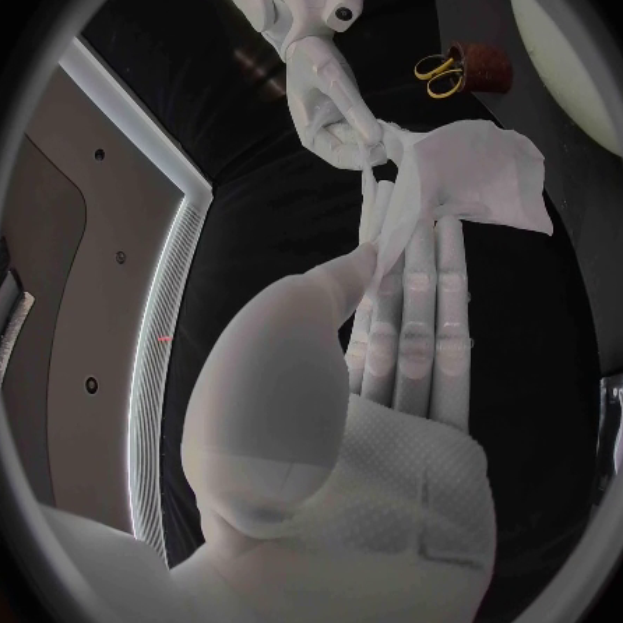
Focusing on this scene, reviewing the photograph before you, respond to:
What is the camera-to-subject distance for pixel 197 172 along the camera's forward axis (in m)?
1.185

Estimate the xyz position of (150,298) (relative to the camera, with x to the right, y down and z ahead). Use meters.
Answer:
(-1.027, -0.062, 0.967)

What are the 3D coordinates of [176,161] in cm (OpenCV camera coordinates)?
(-98.8, -85.7, 102.1)

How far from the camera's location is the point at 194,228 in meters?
1.219

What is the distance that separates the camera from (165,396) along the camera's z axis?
991 millimetres

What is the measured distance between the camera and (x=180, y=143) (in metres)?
1.015

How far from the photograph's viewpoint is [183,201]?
1124mm

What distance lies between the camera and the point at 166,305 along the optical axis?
105.8 centimetres

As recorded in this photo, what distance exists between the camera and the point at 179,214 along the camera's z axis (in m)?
1.107

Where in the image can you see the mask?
(465, 179)

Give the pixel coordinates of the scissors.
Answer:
(435, 71)

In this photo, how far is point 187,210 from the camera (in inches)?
45.72
